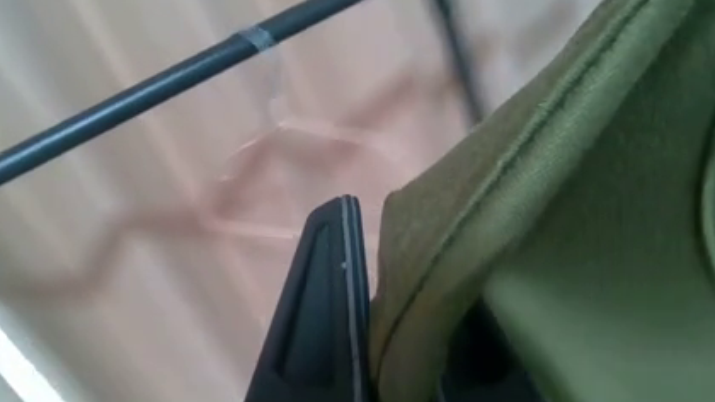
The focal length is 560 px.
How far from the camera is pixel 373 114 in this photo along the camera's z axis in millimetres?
752

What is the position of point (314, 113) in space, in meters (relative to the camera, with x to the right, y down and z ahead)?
(-0.057, -0.111, 0.718)

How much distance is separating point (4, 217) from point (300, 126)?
1.153ft

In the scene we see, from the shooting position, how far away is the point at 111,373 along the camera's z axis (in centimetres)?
64.0

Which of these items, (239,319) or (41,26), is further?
(239,319)

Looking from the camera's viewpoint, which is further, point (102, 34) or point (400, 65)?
point (400, 65)

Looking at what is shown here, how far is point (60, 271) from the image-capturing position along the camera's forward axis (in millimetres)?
607

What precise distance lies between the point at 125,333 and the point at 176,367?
0.08 meters

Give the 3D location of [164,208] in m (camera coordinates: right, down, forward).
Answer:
(-0.228, 0.009, 0.643)

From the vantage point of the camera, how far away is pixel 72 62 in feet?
1.84

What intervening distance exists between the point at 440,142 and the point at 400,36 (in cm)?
15.8

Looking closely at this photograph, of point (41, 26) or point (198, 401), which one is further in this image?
point (198, 401)

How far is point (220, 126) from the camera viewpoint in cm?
65.8

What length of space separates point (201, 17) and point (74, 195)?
0.772 ft

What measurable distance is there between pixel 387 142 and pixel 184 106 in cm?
27.4

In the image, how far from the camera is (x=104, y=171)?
0.60 metres

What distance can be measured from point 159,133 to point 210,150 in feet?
0.20

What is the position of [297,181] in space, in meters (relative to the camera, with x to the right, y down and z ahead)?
(-0.080, -0.025, 0.718)

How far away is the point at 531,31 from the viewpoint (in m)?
0.83

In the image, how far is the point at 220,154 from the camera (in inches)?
26.11

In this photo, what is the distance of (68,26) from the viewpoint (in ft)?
1.81
